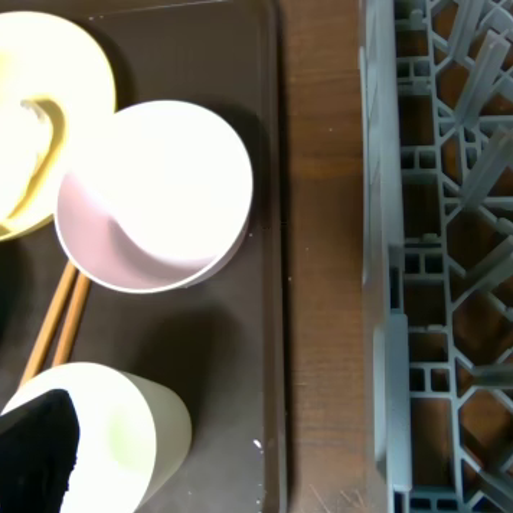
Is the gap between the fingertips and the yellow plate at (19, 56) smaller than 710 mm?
yes
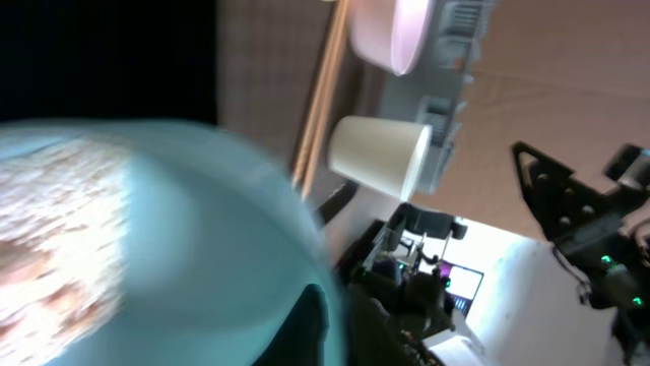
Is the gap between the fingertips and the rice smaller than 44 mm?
no
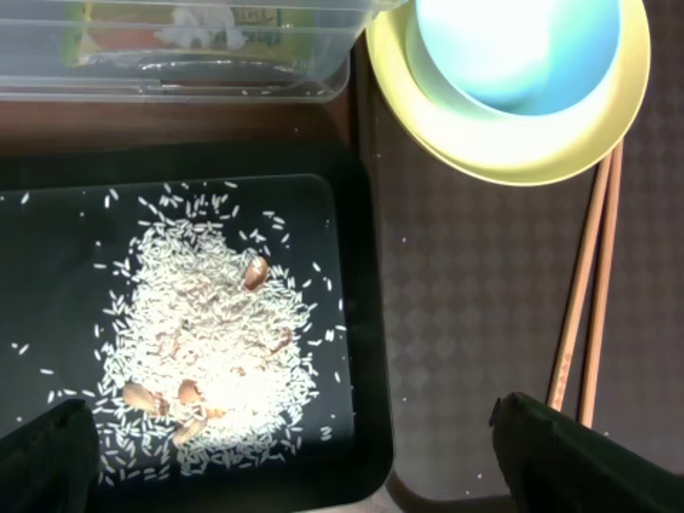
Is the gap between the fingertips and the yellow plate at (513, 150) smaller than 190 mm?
no
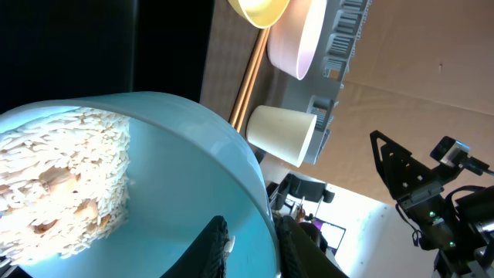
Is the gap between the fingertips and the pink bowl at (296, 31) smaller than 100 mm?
no
